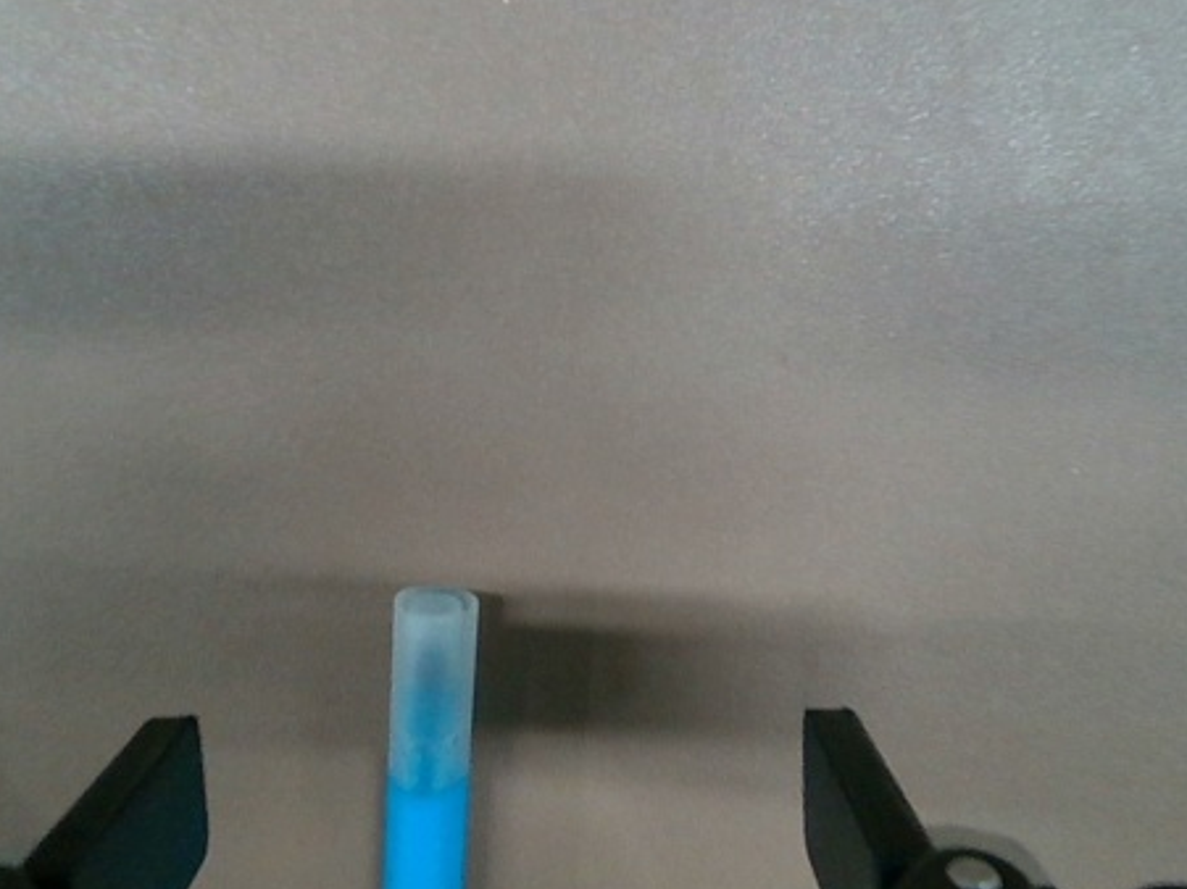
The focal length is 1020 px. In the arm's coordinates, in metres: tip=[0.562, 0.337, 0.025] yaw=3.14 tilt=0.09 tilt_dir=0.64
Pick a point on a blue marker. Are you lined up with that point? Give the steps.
Blue marker: at (435, 637)
Where the gripper would land: (524, 647)
Offset right in the image ≈ -0.016 m
Offset up in the image ≈ 0.006 m
Image right, in the arm's axes = (cos(yaw), sin(yaw)) = (cos(3.14), sin(3.14)) = (-1.000, 0.002)
Image up, in the arm's axes = (-sin(yaw), cos(yaw)) = (-0.002, -1.000)
Move = offset right × image right + offset up × image up = -0.016 × (-1.000, 0.002) + 0.006 × (-0.002, -1.000) = (0.016, -0.006) m
Target = tip + move = (0.562, 0.337) + (0.016, -0.006) = (0.578, 0.331) m
Distance to move = √(0.016² + (-0.006)²) = 0.017 m
Lined up (within 0.02 m)? 0.017 < 0.02, so yes
